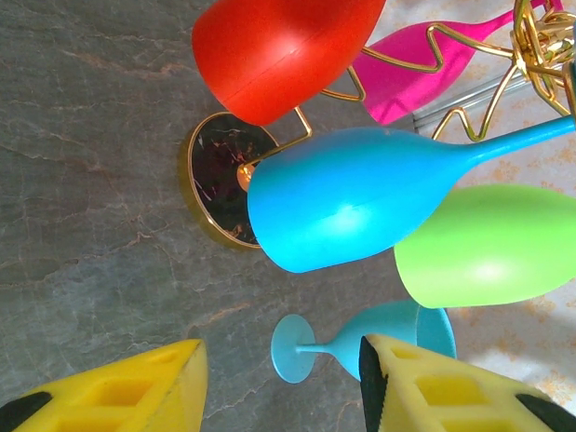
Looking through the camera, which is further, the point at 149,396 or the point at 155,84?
the point at 155,84

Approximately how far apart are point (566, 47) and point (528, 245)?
0.405 feet

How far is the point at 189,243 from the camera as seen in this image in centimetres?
35.0

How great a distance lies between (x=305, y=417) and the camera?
1.334ft

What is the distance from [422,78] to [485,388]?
0.327 metres

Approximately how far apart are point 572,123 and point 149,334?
0.308m

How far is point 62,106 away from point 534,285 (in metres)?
0.365

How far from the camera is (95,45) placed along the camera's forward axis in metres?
0.328

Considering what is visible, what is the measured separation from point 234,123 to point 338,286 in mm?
262

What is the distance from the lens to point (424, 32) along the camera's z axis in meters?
0.333

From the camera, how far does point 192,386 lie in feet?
0.266

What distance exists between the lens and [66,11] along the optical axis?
0.315m

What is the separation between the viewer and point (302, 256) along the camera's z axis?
8.56 inches

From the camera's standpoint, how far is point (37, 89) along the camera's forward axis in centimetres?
28.2

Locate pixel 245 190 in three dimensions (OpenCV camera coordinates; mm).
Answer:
(-46, -28, 395)

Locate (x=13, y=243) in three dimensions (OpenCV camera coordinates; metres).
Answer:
(-0.189, 0.019, 0.245)

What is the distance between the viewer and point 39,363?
0.239 m

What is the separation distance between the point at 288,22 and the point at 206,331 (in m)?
0.268

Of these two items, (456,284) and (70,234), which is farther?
(70,234)

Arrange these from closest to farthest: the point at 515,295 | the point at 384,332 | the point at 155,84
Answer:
the point at 515,295 < the point at 384,332 < the point at 155,84

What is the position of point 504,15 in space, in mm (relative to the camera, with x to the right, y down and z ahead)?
(187, -173, 319)

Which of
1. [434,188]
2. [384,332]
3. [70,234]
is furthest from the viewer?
[384,332]
